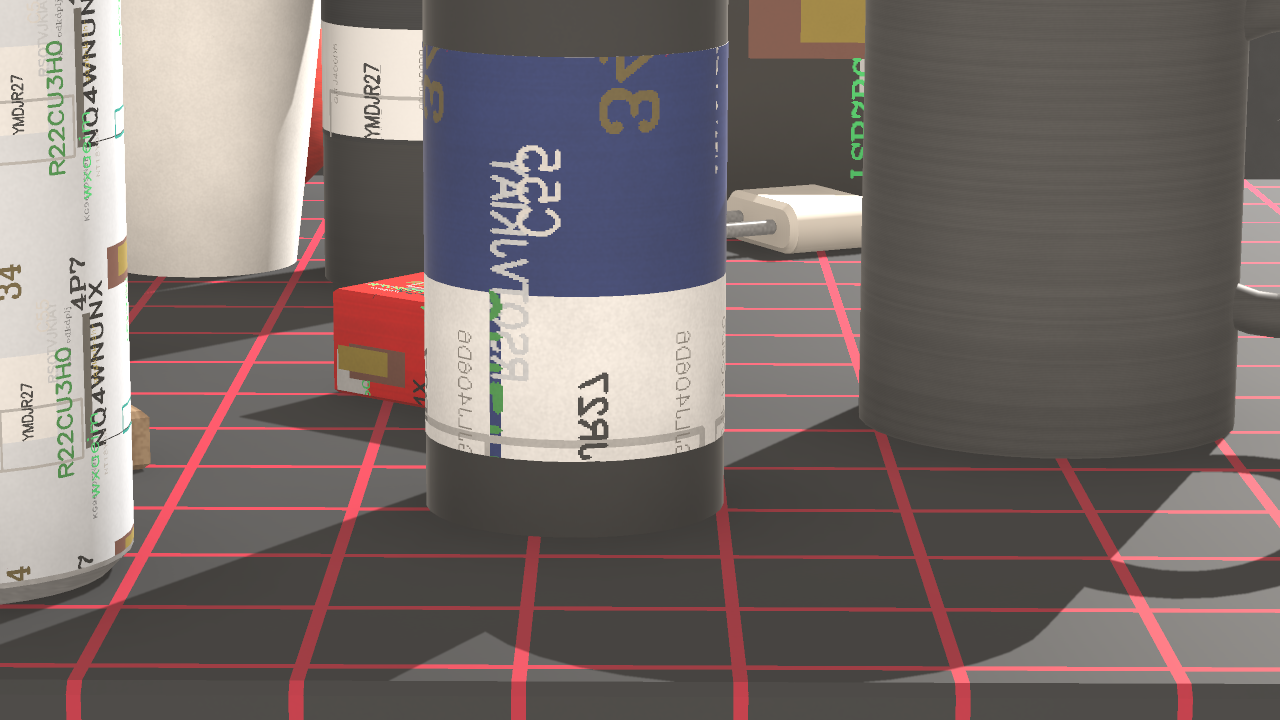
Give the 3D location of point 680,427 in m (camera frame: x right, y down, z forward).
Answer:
(0.008, 0.013, 0.667)

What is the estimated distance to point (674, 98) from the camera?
0.653 metres

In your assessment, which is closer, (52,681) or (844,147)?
(52,681)

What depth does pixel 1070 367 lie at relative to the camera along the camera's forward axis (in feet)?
2.385

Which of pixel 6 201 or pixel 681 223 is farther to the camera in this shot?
pixel 681 223

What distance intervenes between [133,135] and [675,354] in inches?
12.33

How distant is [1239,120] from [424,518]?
0.201m

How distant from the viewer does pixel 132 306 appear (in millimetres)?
900

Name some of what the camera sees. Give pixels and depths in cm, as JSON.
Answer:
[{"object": "charger", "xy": [796, 218], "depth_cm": 97.8}]

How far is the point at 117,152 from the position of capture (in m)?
0.620

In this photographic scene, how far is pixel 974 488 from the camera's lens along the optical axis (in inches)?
27.72

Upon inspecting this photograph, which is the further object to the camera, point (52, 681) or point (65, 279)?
point (65, 279)

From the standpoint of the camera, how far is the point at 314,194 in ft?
3.585

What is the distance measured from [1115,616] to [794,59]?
1.461ft

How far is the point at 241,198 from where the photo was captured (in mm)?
940

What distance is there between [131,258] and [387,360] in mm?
187

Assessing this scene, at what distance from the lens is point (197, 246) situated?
94.1 cm

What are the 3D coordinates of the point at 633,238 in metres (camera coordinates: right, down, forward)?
(-0.001, -0.023, 0.653)
